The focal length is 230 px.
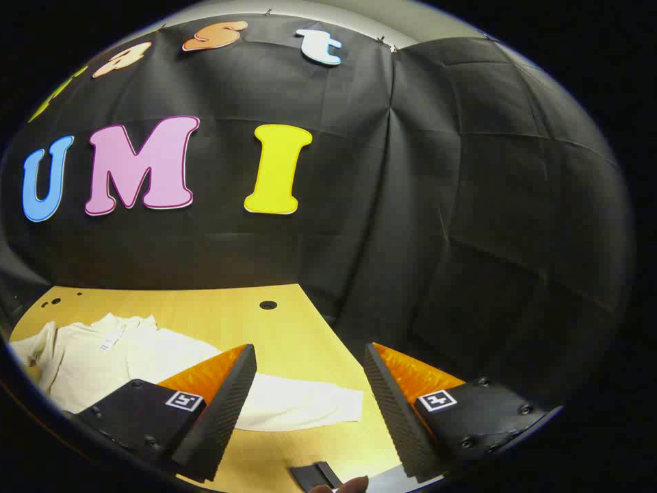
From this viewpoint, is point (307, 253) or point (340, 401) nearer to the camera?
point (340, 401)

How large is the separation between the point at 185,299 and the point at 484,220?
916 mm

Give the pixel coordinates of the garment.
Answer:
(96, 363)

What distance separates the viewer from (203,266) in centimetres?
61.6

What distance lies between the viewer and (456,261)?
565 millimetres

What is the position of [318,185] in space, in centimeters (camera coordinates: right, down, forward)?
(-3.0, -22.6, 69.0)

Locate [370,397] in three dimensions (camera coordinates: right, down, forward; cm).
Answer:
(8.3, 30.1, 29.8)

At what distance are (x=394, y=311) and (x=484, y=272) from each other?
1.074ft

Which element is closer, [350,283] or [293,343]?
[293,343]

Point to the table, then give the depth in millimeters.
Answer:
[281, 329], 503 millimeters

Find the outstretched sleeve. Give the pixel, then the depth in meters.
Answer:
[309,405], 0.270 meters

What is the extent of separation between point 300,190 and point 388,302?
501 mm

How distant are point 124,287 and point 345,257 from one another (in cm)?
82.4

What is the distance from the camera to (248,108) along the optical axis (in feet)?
1.621

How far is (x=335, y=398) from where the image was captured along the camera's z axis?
291mm

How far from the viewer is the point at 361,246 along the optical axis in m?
0.777

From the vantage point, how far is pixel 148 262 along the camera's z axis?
52.4 cm

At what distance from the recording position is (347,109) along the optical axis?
62.5 centimetres

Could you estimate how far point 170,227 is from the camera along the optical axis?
20.40 inches

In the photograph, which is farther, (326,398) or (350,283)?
(350,283)
